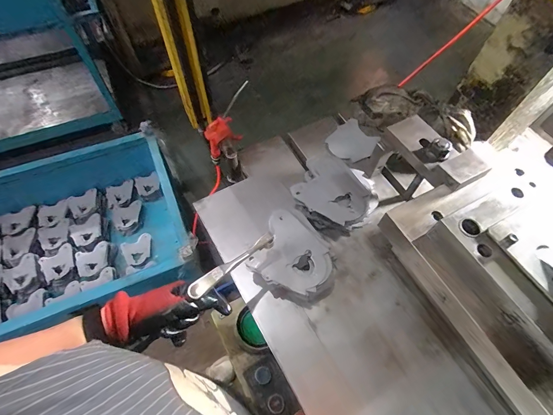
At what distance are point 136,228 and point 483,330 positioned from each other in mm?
1443

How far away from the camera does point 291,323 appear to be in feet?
1.804

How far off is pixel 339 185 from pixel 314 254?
15.8 centimetres

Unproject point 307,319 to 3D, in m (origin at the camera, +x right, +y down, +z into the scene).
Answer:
(0.057, 0.207, 0.554)

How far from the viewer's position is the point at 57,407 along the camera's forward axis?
218 millimetres

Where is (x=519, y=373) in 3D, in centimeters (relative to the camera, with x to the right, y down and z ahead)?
(31.0, 21.2, 38.5)

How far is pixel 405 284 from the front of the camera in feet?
1.908

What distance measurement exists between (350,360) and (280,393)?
0.146 m

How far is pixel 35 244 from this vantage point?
4.485ft

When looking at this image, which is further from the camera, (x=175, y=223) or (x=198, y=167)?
(x=198, y=167)

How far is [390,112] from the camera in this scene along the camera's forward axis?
2.551ft

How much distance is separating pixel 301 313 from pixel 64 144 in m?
1.956

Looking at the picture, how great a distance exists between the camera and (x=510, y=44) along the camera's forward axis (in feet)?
2.184

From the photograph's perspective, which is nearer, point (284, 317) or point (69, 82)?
point (284, 317)

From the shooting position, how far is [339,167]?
0.622 meters

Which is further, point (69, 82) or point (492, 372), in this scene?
point (69, 82)

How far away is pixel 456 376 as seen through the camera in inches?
20.04

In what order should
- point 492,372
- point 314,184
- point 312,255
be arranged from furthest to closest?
point 314,184 → point 312,255 → point 492,372

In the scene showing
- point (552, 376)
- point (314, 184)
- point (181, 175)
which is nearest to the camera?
point (552, 376)

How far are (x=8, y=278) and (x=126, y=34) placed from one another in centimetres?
171.4

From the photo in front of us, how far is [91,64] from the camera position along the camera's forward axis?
2136 mm

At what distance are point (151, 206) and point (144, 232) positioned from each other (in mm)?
151

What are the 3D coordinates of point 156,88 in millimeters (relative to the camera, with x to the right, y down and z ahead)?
(-903, -900, 2273)
